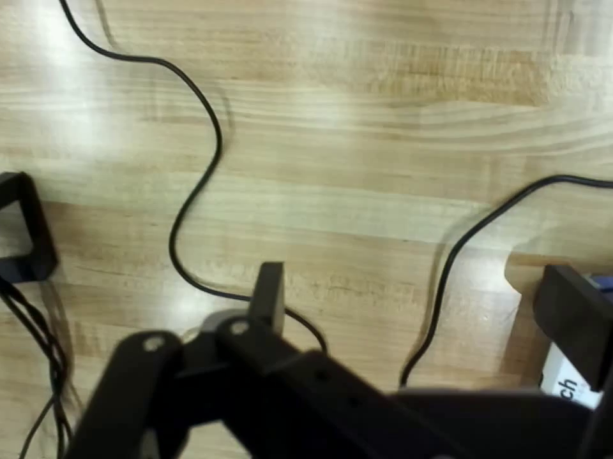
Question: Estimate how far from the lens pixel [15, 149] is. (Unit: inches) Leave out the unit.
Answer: 11.0

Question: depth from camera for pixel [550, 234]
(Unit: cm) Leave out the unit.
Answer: 25.8

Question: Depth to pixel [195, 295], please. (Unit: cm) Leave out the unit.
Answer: 29.7

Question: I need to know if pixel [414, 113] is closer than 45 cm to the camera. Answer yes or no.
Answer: yes

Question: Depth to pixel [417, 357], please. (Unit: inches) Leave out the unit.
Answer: 11.3

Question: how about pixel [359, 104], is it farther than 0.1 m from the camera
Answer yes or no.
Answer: yes

